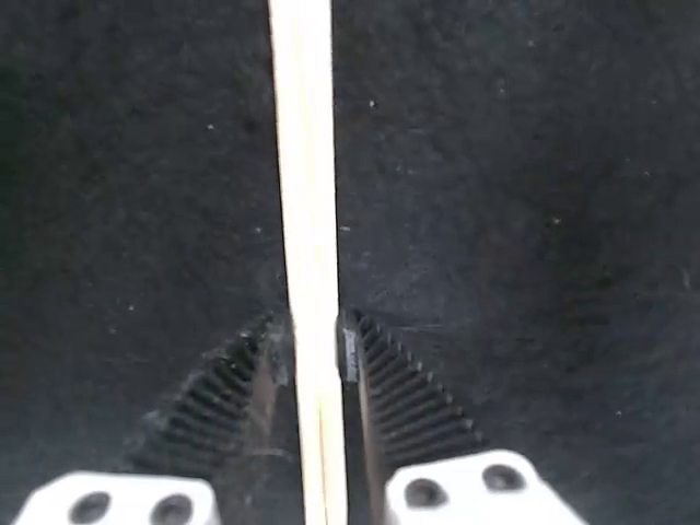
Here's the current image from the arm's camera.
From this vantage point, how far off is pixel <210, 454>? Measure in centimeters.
Around 8.7 cm
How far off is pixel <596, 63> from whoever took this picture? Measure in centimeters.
Around 10.0 cm
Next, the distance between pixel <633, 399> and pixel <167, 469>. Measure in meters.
Around 0.115 m
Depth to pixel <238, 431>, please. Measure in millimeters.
Around 93 mm
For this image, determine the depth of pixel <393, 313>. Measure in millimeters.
Around 119 mm
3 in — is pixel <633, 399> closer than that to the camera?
No
